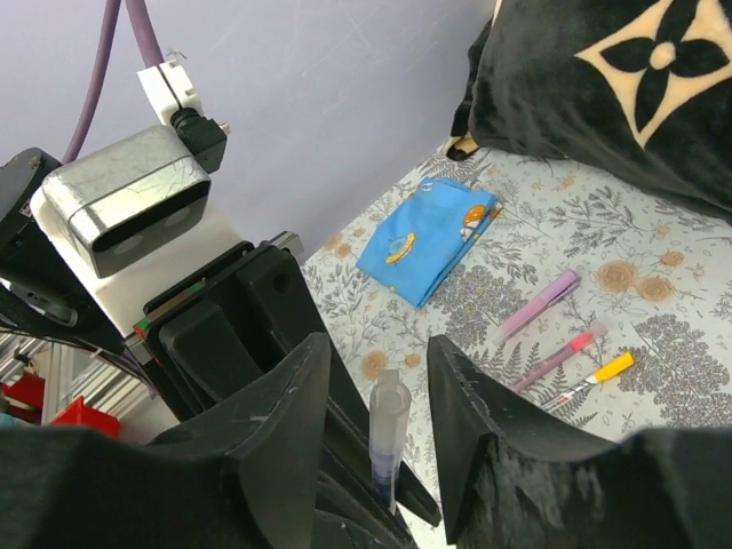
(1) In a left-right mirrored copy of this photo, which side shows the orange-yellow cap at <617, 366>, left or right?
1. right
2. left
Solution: 2
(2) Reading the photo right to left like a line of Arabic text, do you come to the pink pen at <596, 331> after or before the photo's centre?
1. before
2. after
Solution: 1
